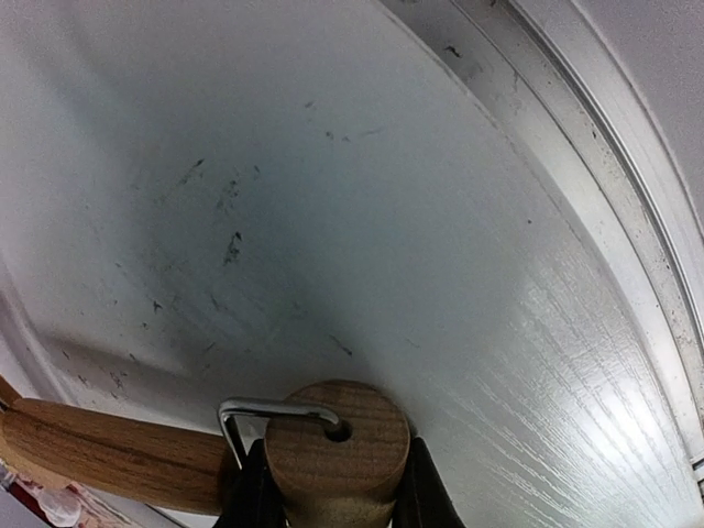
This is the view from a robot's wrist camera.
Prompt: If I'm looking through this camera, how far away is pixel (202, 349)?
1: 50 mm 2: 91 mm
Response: 2

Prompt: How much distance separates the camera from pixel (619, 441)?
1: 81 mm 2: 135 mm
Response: 1

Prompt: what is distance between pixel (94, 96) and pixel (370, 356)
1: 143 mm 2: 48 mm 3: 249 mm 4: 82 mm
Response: 4

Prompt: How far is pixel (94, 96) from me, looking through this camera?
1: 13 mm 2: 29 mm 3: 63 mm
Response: 3

